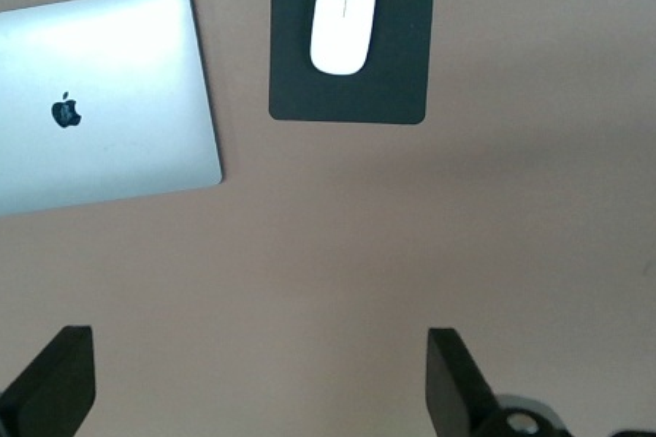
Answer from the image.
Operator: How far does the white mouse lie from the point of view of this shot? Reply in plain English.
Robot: The camera sees the white mouse at a depth of 55.4 cm.
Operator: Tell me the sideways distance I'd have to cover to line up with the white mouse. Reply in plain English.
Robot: The side-to-side move that centers the gripper on the white mouse is 5.7 cm to the right.
